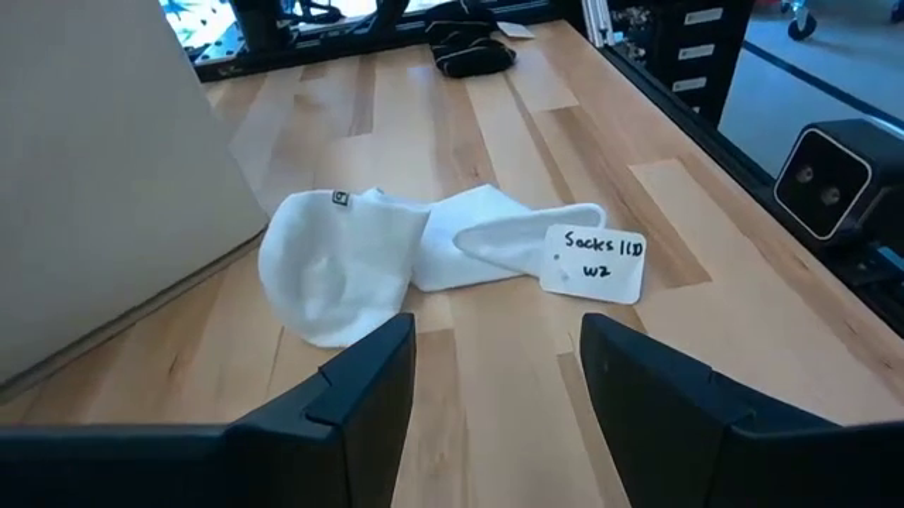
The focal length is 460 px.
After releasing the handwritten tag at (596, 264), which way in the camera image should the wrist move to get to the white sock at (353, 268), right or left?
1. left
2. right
1
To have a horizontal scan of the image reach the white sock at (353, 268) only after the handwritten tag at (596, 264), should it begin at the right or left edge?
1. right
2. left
1
